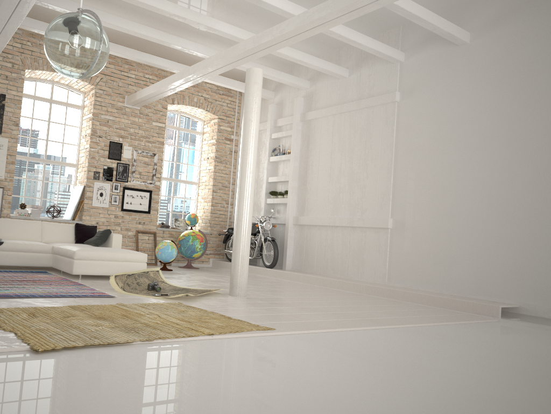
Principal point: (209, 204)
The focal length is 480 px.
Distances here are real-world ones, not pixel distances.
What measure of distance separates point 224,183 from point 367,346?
832 cm

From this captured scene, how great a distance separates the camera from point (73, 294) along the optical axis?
17.7 feet

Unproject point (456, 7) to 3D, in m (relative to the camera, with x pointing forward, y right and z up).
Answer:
(7.75, 3.99, 3.17)

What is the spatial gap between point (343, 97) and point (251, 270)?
4093 millimetres

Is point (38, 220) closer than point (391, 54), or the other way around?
point (391, 54)

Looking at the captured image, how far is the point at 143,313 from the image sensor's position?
14.7 ft

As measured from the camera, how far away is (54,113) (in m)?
10.4

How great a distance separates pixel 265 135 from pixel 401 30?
3872 mm

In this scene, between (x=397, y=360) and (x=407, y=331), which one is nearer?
(x=397, y=360)

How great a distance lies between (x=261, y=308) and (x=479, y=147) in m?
4.39

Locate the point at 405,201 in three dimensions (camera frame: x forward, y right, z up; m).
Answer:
(8.17, 3.34, 0.05)

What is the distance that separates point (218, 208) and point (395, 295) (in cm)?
537

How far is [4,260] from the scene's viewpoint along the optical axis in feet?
23.7

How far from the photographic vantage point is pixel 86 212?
10110 millimetres

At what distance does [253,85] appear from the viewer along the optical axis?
6.54 metres

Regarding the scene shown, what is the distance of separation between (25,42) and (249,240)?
20.7 feet

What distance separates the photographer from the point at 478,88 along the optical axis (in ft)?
24.0

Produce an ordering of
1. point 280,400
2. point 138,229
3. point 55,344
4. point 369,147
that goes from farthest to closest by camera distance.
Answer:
point 138,229
point 369,147
point 55,344
point 280,400

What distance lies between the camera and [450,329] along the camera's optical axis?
5.24 metres

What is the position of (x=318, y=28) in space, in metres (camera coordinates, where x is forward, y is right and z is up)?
(6.08, 1.39, 2.22)

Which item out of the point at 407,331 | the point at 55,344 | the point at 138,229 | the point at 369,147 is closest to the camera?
the point at 55,344

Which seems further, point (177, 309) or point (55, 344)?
point (177, 309)

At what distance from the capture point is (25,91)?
1011 centimetres
